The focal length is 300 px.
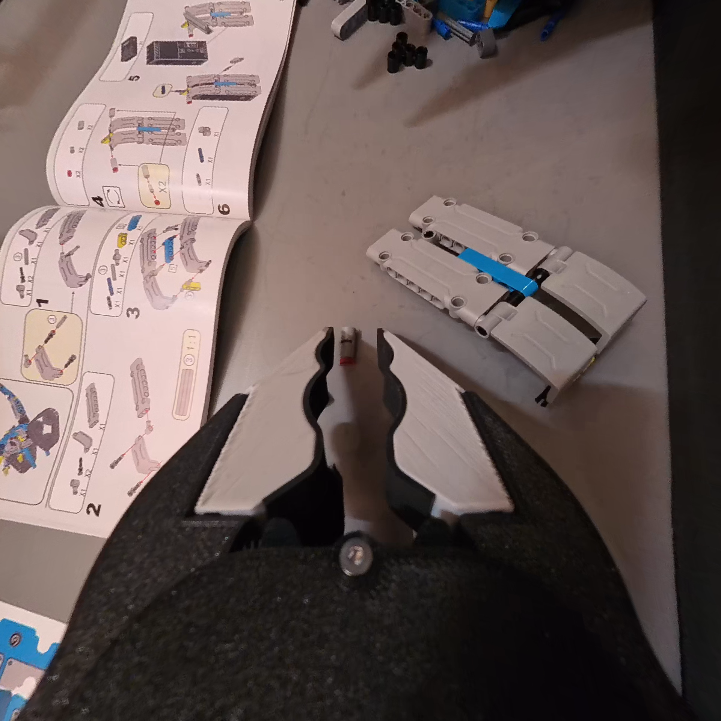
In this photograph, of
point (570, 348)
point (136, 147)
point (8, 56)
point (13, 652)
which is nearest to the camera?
point (570, 348)

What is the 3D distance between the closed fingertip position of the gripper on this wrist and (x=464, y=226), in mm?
76

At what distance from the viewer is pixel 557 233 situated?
0.552 ft

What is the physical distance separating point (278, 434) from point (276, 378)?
0.083 ft

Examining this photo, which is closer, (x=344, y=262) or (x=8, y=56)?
(x=344, y=262)

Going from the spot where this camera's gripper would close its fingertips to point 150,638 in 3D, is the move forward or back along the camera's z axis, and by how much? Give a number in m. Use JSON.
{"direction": "back", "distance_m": 0.110}

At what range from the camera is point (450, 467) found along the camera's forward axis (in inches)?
2.81

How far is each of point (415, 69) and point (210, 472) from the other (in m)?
0.26

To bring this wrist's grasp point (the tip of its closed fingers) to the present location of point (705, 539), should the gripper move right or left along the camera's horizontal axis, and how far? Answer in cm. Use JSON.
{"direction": "right", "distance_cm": 14.3}

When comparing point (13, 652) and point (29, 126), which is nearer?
point (13, 652)

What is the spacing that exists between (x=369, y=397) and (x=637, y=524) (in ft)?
0.44

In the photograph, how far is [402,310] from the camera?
6.54 inches

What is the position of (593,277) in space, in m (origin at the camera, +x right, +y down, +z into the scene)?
(0.096, -0.034, 0.125)

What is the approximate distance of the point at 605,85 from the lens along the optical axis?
0.18 metres

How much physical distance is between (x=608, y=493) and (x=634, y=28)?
28.4 centimetres

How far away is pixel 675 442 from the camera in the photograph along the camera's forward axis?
14.0 cm

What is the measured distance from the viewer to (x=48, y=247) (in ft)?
0.54

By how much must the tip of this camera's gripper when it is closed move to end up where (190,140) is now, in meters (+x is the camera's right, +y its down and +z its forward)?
(-0.102, -0.117, 0.028)

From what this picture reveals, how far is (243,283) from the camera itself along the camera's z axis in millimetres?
176

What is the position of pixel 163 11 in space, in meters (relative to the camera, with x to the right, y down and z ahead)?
(-0.143, -0.254, 0.220)

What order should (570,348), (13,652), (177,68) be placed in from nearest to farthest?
(570,348), (13,652), (177,68)

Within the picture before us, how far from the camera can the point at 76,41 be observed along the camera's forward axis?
223 millimetres

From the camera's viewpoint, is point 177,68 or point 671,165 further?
point 177,68

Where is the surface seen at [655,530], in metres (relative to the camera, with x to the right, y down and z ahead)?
(0.133, 0.076, 0.136)

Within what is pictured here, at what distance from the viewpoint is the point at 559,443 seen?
0.480ft

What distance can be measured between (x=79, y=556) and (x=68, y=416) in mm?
70

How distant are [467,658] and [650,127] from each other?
0.27m
